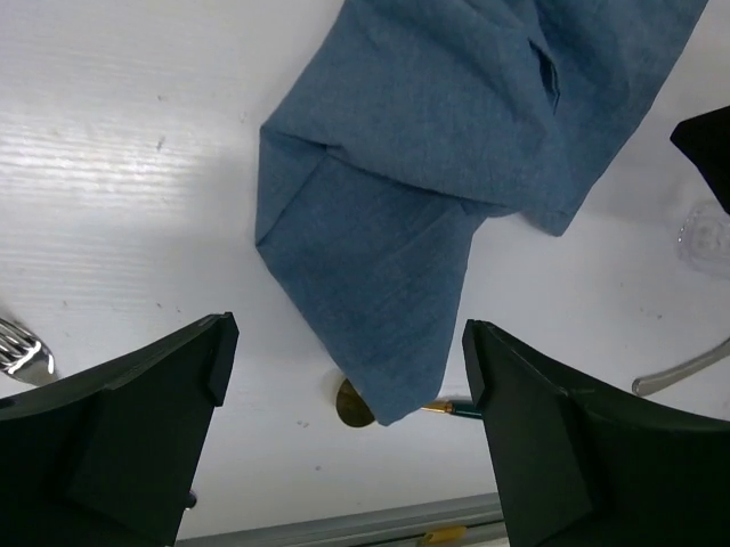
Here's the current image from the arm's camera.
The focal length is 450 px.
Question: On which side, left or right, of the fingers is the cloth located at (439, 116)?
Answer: Right.

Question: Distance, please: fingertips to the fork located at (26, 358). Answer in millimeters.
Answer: 223 mm.

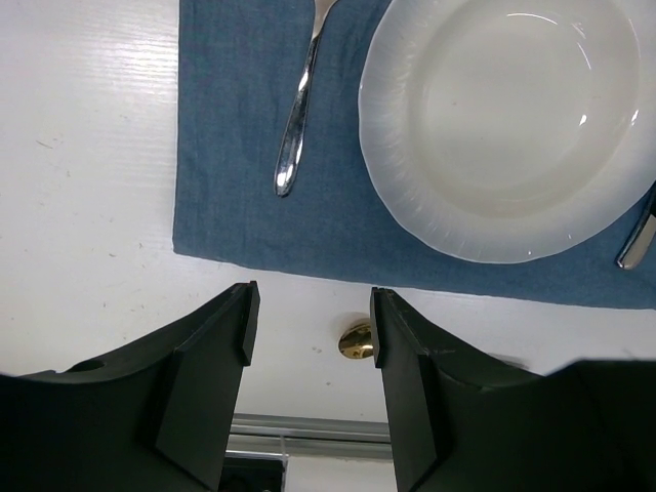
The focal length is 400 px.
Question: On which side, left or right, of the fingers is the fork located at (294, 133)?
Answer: Left.

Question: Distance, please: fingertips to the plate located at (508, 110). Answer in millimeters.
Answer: 214 mm.

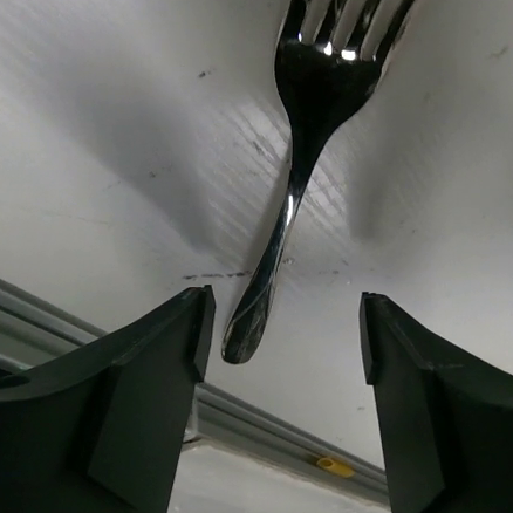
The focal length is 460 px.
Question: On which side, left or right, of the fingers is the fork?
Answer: Right.

